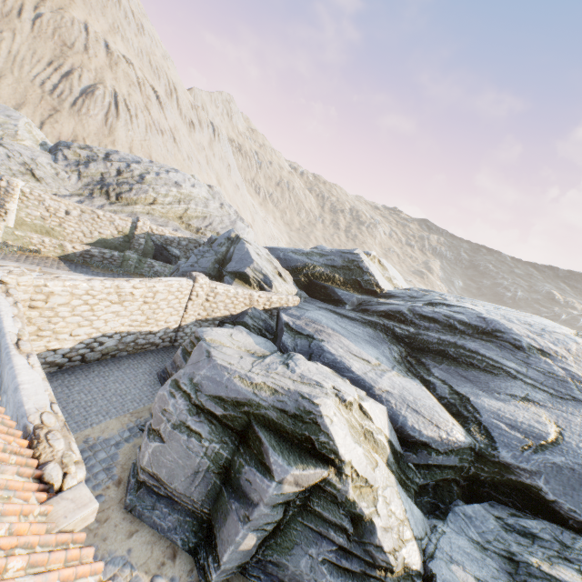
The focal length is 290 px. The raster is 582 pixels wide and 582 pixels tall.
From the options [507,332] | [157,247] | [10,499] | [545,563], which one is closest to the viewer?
[10,499]

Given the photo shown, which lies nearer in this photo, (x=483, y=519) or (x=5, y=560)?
(x=5, y=560)

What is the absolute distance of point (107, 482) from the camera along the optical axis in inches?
256

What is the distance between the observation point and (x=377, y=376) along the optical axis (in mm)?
10000

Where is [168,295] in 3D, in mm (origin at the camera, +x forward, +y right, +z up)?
(11008, -4627, -155)

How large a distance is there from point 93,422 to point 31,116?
158ft

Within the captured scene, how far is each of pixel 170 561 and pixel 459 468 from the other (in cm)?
761

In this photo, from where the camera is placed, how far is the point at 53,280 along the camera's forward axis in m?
7.61

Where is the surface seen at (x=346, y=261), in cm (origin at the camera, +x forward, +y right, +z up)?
(1947, 374, 198)

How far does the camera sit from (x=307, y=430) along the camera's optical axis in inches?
249

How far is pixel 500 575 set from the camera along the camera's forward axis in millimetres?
6227

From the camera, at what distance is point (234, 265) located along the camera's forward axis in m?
15.6

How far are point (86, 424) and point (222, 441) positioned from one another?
13.1ft

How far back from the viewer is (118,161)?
2519 centimetres

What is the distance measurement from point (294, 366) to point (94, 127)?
51733mm

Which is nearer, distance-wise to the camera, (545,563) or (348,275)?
(545,563)

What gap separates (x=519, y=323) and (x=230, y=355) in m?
14.1

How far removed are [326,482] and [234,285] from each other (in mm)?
9968

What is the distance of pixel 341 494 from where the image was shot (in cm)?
608

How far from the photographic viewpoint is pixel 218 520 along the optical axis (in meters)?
5.86

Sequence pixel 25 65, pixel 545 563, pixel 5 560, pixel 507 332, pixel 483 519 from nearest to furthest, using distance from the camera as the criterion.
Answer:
1. pixel 5 560
2. pixel 545 563
3. pixel 483 519
4. pixel 507 332
5. pixel 25 65

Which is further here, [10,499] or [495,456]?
[495,456]

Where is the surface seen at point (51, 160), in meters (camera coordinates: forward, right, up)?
(21.80, -17.95, 9.77)
